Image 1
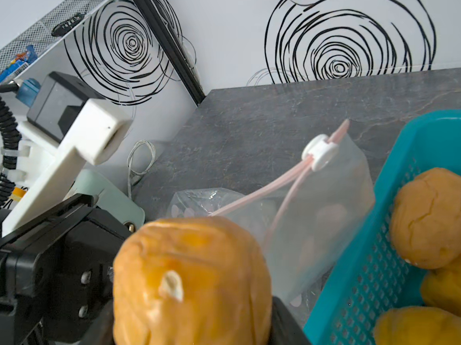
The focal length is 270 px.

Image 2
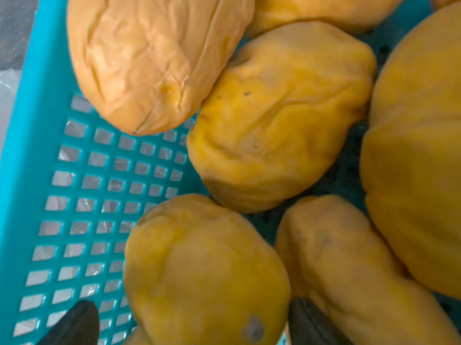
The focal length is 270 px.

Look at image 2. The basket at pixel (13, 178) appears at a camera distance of nine centimetres.
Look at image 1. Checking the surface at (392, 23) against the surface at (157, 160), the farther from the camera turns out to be the surface at (157, 160).
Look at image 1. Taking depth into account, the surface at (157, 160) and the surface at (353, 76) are forty-nine centimetres apart.
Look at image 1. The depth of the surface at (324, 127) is fifty-two centimetres.
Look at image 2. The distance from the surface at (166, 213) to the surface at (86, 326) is four centimetres.
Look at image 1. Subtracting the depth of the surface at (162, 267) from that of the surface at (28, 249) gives five centimetres.
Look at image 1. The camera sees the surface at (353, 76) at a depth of fifty-seven centimetres.
